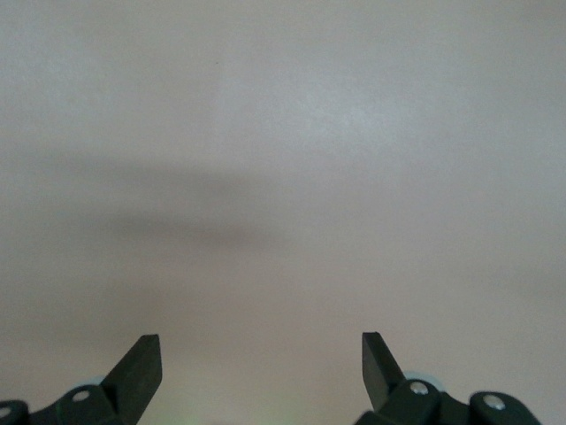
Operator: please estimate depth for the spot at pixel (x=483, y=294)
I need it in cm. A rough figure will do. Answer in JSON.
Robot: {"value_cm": 59}
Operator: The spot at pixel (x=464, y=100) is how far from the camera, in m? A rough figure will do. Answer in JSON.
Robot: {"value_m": 0.53}
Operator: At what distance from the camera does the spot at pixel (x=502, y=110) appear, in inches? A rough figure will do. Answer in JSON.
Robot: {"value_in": 21}
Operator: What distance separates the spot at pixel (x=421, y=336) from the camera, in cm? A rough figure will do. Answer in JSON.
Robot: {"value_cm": 61}
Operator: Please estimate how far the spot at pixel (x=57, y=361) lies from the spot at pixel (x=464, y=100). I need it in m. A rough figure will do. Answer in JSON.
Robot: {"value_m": 0.81}
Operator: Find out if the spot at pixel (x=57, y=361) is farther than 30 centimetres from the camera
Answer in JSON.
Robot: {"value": true}
